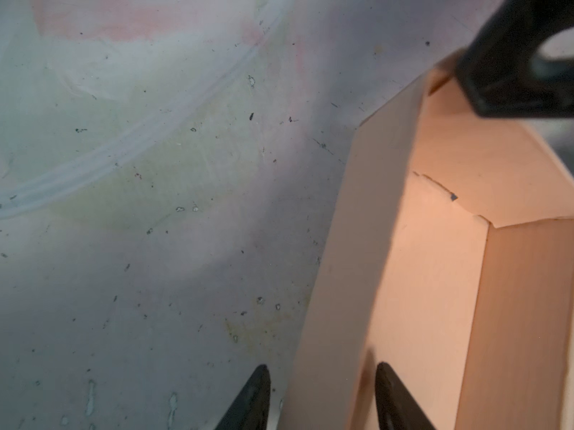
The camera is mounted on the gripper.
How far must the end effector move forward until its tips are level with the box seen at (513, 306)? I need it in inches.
1.1 in
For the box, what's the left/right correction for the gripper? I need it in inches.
right: 3.7 in
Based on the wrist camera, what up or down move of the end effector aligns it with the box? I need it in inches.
up: 0.2 in
